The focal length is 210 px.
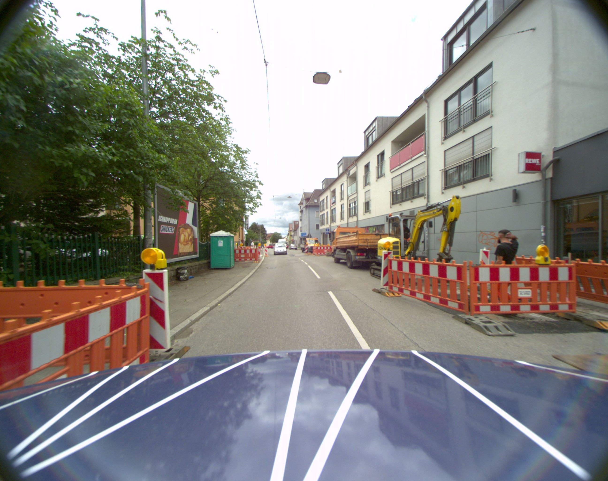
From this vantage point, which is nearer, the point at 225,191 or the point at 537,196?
the point at 537,196

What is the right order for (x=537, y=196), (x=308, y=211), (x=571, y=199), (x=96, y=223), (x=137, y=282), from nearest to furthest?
(x=96, y=223) → (x=137, y=282) → (x=571, y=199) → (x=537, y=196) → (x=308, y=211)

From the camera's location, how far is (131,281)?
19.5 feet

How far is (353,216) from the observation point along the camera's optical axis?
84.1ft

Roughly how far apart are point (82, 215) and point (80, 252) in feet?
2.64

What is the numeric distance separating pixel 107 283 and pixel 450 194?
1466 cm

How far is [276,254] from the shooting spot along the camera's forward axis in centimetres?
2807

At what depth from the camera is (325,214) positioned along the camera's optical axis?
39.9 meters

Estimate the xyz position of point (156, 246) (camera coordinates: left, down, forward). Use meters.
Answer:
(5.01, 0.13, 7.22)

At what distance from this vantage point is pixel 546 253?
745cm

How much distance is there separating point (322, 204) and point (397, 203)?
87.8ft

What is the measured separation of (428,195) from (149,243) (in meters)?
14.2

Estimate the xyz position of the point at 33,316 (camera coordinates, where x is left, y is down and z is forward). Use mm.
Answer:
(2978, 800, 2341)

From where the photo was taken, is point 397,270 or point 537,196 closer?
point 397,270

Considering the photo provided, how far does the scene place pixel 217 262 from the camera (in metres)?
11.9

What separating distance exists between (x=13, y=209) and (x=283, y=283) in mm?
7171

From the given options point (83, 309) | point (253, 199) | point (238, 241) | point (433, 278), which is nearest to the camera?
point (83, 309)

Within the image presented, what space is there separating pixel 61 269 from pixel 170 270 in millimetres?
3448

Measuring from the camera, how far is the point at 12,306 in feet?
7.62

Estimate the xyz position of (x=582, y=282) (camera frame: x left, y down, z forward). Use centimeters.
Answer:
(-623, 88, 479)

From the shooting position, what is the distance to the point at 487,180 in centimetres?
951

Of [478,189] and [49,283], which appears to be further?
[478,189]

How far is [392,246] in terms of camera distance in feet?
26.4
